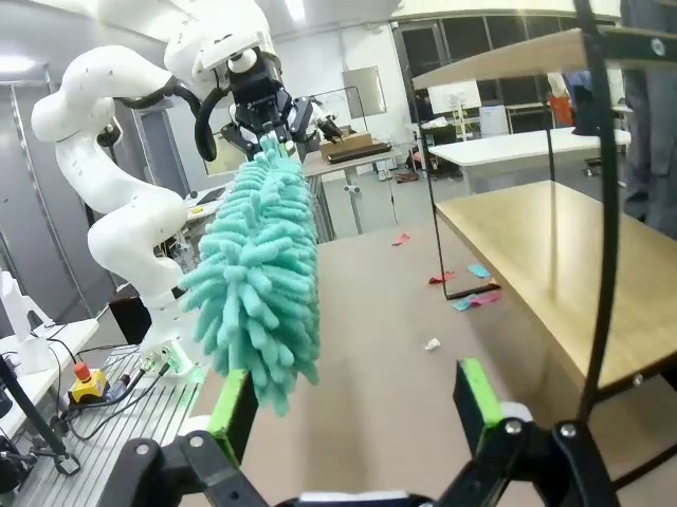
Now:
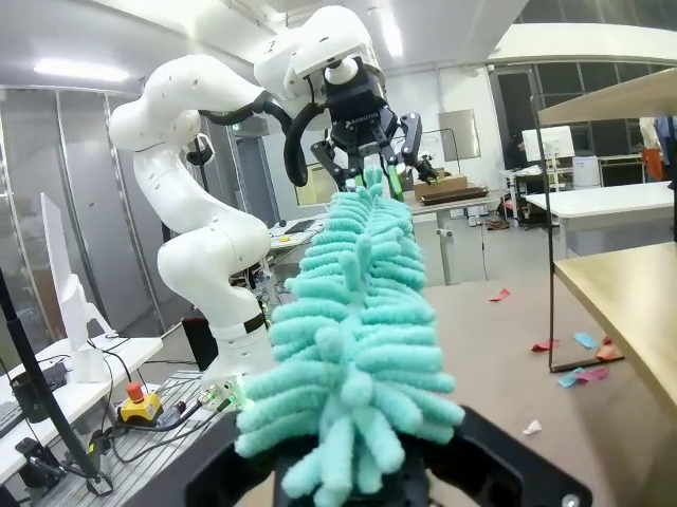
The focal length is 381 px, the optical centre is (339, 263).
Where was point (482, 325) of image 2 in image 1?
[386, 266]
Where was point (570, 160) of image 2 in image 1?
[477, 110]
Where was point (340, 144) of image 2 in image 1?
[243, 123]
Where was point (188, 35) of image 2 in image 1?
[91, 17]
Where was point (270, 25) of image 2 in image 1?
[174, 1]
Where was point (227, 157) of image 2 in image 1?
[133, 134]
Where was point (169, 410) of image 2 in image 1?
[116, 384]
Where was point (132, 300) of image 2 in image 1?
[57, 292]
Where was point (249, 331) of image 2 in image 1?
[177, 296]
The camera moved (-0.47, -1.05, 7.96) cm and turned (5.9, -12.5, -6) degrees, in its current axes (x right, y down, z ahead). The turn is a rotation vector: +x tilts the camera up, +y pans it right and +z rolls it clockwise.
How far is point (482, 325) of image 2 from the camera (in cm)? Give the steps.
In image 1: (386, 266)
Lens distortion: too large to triangulate
Depth by eye ~ 64.2 cm
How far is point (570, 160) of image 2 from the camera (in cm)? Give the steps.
In image 1: (477, 110)
Lens distortion: too large to triangulate
Depth by eye ~ 441.1 cm
